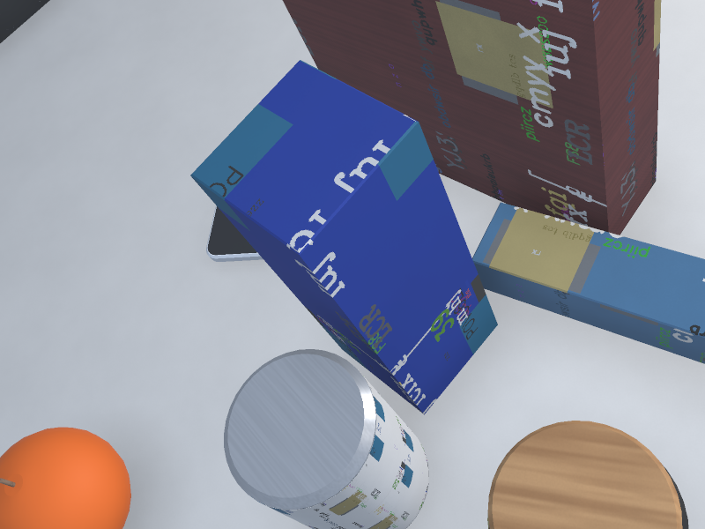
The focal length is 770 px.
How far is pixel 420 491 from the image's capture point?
16.00 inches

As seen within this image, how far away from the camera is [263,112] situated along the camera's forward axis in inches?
12.58

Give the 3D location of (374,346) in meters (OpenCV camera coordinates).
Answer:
(0.010, 0.038, 0.358)

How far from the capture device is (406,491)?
1.267 ft

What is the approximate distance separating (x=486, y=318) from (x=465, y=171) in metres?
0.10

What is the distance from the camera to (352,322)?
33.1cm

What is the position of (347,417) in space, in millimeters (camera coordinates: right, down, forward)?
(-2, 67, 337)

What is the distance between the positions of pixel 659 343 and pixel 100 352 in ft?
1.20

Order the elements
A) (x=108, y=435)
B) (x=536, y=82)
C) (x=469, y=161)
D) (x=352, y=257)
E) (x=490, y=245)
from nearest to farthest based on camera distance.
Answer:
(x=352, y=257) < (x=536, y=82) < (x=490, y=245) < (x=469, y=161) < (x=108, y=435)

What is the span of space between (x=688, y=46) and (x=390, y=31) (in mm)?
226

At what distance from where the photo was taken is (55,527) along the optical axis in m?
0.41

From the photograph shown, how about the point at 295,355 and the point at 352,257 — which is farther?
the point at 295,355

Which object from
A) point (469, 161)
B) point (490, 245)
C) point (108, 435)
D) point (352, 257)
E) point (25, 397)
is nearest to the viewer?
point (352, 257)

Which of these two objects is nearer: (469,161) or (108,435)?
(469,161)

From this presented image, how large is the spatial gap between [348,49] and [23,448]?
294 millimetres

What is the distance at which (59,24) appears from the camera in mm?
744

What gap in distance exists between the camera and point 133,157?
62.2 cm

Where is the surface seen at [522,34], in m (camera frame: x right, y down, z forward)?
(0.074, -0.100, 0.334)

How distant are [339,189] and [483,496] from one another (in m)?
0.21

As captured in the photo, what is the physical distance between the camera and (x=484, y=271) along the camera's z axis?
1.452ft

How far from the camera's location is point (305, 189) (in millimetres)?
293

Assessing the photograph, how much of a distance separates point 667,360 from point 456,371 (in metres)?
0.12

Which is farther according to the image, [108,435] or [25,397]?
[25,397]
